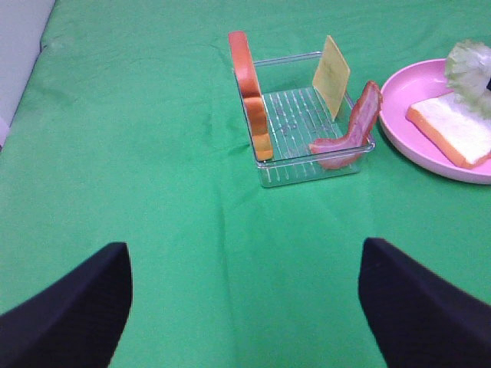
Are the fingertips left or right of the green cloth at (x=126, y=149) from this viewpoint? right
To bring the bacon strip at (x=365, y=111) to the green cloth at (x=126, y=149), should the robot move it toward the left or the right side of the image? left
